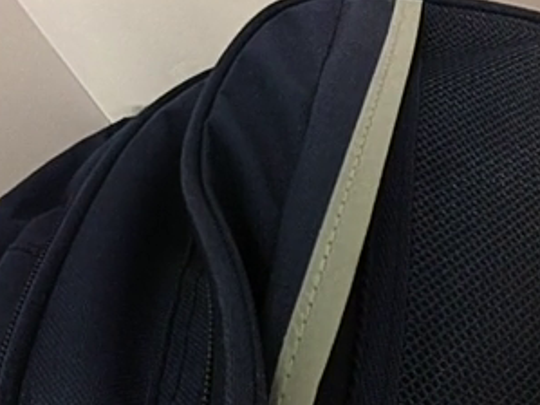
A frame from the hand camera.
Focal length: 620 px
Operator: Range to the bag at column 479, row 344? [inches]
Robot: Somewhere near 5.4 in.
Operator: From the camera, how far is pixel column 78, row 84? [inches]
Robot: Maybe 27.7 in.
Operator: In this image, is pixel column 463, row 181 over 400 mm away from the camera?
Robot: No.
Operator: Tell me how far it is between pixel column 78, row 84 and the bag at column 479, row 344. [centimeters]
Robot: That's roughly 65.3 cm.
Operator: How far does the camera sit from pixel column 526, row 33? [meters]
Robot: 0.198 m.
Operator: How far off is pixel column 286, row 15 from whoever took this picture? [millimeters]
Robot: It's roughly 192 mm from the lens.
